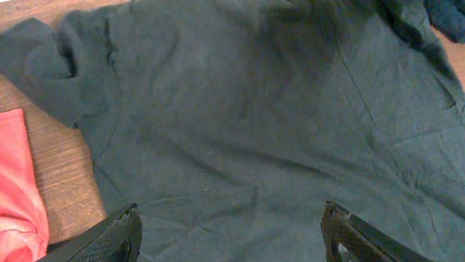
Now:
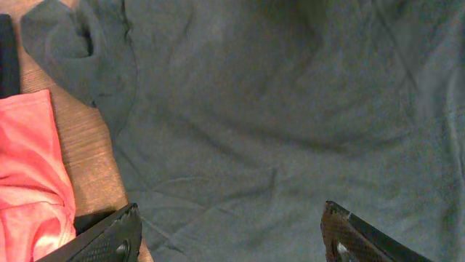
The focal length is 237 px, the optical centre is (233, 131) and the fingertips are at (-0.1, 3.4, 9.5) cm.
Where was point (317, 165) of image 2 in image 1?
[295, 183]
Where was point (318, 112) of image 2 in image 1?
[294, 135]
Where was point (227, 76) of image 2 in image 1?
[209, 99]
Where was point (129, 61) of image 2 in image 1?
[113, 82]
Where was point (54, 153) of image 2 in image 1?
[27, 176]
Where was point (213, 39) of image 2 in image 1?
[196, 64]
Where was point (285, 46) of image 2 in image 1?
[262, 74]
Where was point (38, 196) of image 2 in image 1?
[5, 224]
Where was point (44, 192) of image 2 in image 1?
[13, 219]
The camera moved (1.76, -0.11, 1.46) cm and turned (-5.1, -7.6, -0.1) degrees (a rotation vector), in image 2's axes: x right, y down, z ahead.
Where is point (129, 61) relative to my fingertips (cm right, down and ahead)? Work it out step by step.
Same point in image 1: (113, 82)
Lens distortion: small
Without the rotation = (113, 82) rotated by (5.1, 7.6, 0.1) degrees = (148, 63)
Parallax in x = 148 - 129 = 19 px
Pixels from centre = 148 - 233 = -85 px
Depth = (focal length * move right - pixels from centre * move ahead) / parallax = (237 * 1.76 - (-85) * 1.46) / 19 = (417.12 - (-124.1)) / 19 = 541.22 / 19 = 28.5 cm
Right of the camera = (x - centre x) * depth / focal length = (129 - 233) * 28.5 / 237 = -12.5 cm
Down from the camera = (y - centre y) * depth / focal length = (61 - 131) * 28.5 / 237 = -8.4 cm
Offset = (right, down, depth) - fingertips = (-12.5, -8.4, 28.5) - (-0.1, 3.4, 9.5) = (-12.4, -11.8, 19.0) cm
If I closed now, would that point be between the fingertips? no
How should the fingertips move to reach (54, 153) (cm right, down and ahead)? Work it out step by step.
Same point in image 1: (27, 176)
Lens distortion: small
Without the rotation = (27, 176) rotated by (5.1, 7.6, 0.1) degrees = (79, 151)
Parallax in x = 79 - 54 = 25 px
Pixels from centre = 79 - 233 = -154 px
Depth = (focal length * move right - pixels from centre * move ahead) / parallax = (237 * 1.76 - (-154) * 1.46) / 25 = (417.12 - (-224.84)) / 25 = 641.96 / 25 = 25.7 cm
Right of the camera ~ -19.7 cm
Down from the camera ~ 2.4 cm
Offset = (right, down, depth) - fingertips = (-19.7, 2.4, 25.7) - (-0.1, 3.4, 9.5) = (-19.6, -1.0, 16.2) cm
If I closed now, would that point be between the fingertips? no
